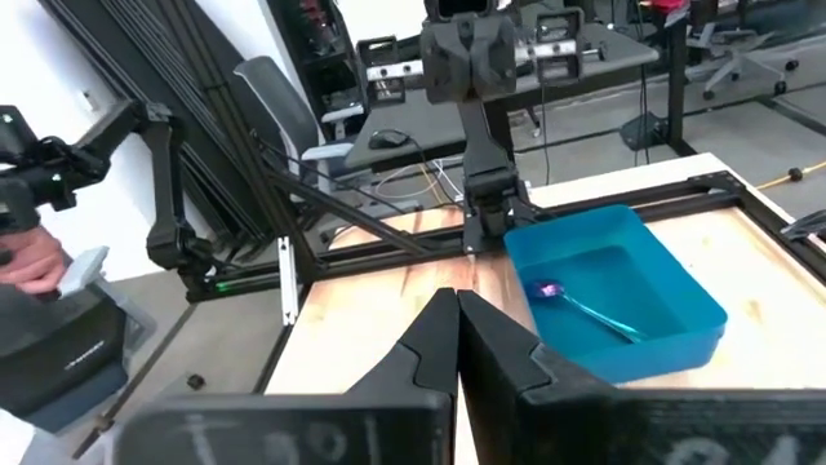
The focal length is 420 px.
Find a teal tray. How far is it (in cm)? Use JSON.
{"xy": [678, 317], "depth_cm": 50.0}
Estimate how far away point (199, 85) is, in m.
0.60
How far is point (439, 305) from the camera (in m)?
0.09
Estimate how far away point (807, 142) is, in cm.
217.1
